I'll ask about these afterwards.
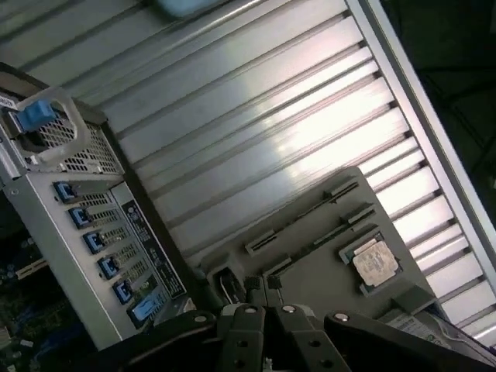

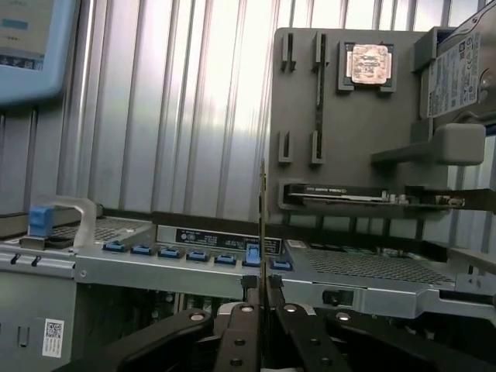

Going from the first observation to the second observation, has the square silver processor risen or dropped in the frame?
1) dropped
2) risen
2

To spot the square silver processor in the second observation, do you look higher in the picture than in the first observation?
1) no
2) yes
2

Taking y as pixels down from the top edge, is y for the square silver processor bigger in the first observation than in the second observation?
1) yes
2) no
1

